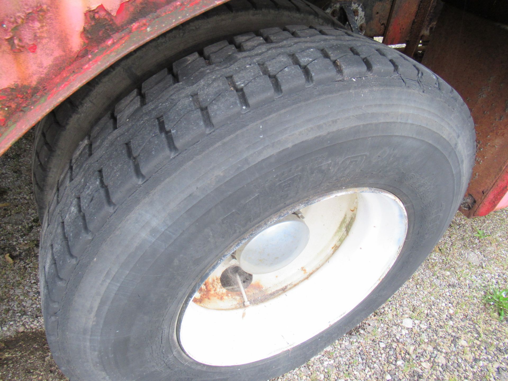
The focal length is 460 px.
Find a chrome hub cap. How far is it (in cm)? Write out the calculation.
Location: (274, 246)
Edges: (240, 266), (306, 225)
Size in the image = sqrt((306 - 240)**2 + (266 - 225)**2) = 78 px
Actual size ~ 18.3 cm
Depth = focal length * actual size / size in the image = 460 * 18.3 / 78 = 107.9 cm
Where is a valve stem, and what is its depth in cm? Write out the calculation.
Location: (242, 290)
Edges: (236, 273), (247, 305)
Size in the image = sqrt((247 - 236)**2 + (305 - 273)**2) = 34 px
Actual size ~ 9.0 cm
Depth = focal length * actual size / size in the image = 460 * 9.0 / 34 = 121.8 cm
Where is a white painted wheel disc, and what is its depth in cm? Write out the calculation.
Location: (303, 292)
Edges: (195, 359), (404, 209)
Size in the image = sqrt((404 - 195)**2 + (359 - 209)**2) = 257 px
Actual size ~ 68.1 cm
Depth = focal length * actual size / size in the image = 460 * 68.1 / 257 = 121.9 cm
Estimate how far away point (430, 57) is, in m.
1.330
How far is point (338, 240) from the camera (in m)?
1.292
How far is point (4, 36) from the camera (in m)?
0.559
